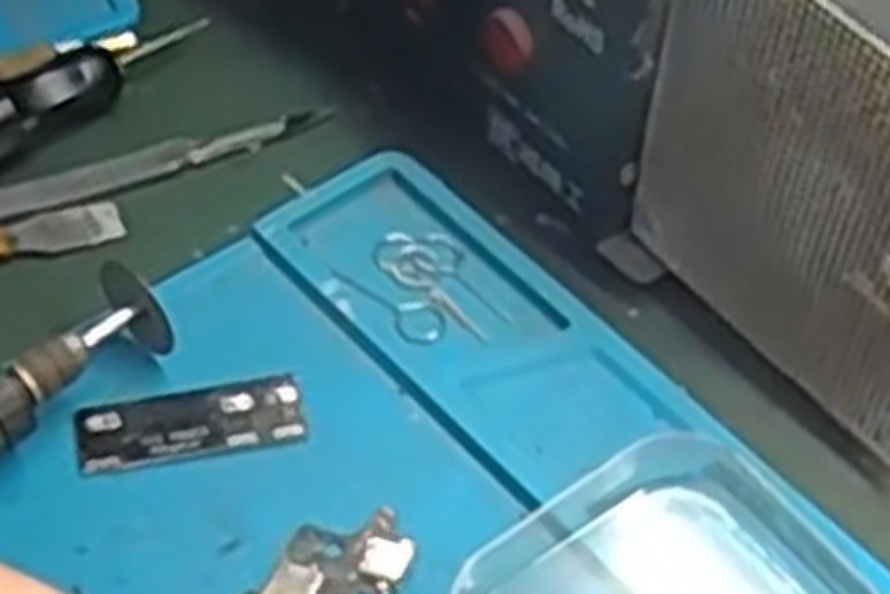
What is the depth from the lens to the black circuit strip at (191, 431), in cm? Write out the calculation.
Opposite edges: (74, 444), (304, 406)
True span across the line of sight ≈ 4.6 cm
Span in the image = √((304 − 74)² + (444 − 406)²) = 233 px
Focal length ≈ 1570 px
Depth = focal length × true span / span in the image = 1570 × 4.6 / 233 = 31.0 cm
